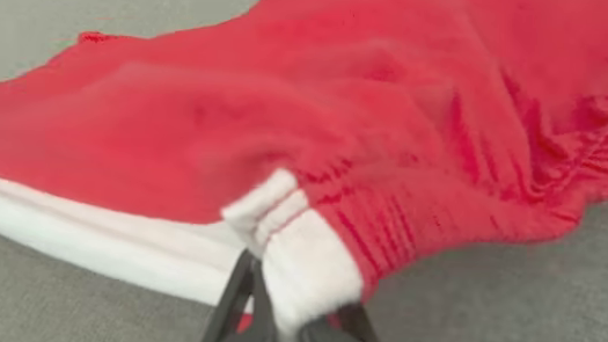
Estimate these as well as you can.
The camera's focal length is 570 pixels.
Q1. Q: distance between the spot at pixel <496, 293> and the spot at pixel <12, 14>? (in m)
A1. 0.442 meters.

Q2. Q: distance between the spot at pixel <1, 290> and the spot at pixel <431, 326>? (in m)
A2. 0.208 meters.

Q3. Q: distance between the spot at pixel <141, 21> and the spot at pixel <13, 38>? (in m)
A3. 0.120 meters.

